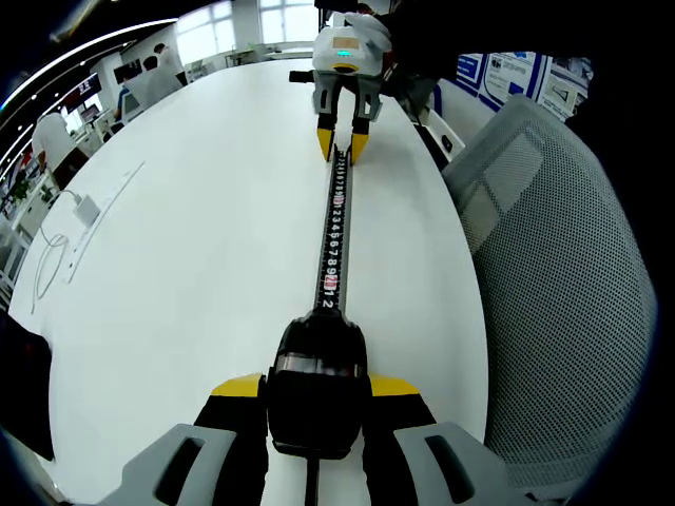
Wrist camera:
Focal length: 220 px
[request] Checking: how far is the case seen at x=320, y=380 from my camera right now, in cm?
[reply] 7.9 cm.
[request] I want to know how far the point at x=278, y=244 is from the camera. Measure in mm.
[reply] 219 mm.
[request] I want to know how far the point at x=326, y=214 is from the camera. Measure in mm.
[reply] 231 mm.
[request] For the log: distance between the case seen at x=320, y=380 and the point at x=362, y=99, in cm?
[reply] 29.3 cm.
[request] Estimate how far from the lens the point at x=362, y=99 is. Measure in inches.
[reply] 8.7 in.
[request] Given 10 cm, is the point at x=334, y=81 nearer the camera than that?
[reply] No.
